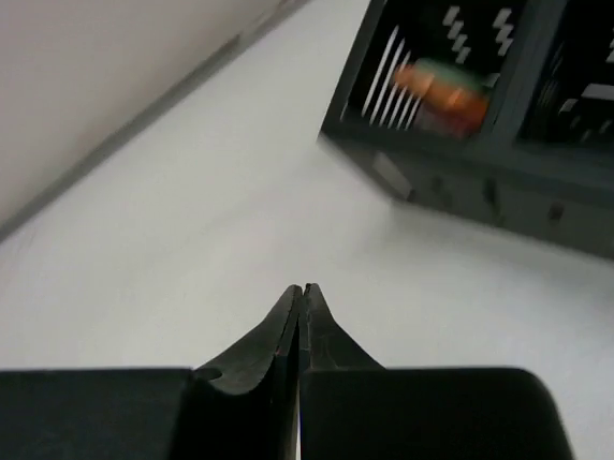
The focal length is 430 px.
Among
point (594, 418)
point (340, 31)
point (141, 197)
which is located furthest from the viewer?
point (141, 197)

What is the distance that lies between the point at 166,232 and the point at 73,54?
21.1 centimetres

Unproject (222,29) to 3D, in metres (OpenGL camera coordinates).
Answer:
(-0.097, 0.230, -0.492)

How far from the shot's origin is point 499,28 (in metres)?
0.227

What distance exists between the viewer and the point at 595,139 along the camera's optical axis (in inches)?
10.48

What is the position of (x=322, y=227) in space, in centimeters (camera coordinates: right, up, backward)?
(1.4, 0.2, -37.4)

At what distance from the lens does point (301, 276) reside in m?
0.373

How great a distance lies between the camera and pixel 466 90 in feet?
0.809

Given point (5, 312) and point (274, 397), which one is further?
point (5, 312)

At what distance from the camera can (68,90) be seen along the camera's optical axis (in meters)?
0.494

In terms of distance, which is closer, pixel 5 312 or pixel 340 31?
pixel 340 31

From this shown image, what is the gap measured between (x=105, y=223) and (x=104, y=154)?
100 millimetres

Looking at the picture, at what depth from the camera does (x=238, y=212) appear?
1.397 feet

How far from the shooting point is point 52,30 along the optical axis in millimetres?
428

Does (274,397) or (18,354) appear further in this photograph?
(18,354)

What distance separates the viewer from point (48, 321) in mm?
541

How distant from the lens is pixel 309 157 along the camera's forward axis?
0.400 m

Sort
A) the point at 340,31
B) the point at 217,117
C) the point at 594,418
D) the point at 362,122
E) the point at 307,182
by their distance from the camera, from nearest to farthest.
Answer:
the point at 362,122 → the point at 594,418 → the point at 307,182 → the point at 340,31 → the point at 217,117

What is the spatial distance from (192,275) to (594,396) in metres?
0.352

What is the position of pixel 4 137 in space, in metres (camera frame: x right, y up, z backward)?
(-0.366, 0.112, -0.522)

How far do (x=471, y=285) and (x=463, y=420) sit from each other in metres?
0.292

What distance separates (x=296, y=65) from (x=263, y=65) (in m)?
0.045

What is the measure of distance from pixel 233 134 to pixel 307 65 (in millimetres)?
105
